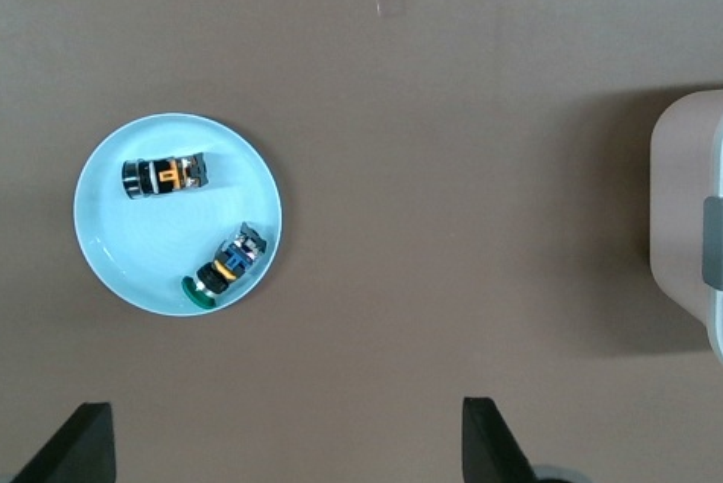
Question: What lateral offset separates the blue plate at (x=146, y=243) from the gripper's fingertips?
Answer: Close to 0.159 m left.

Question: Distance the end effector must still advance to draw level with the blue plate?
Answer: Approximately 0.380 m.

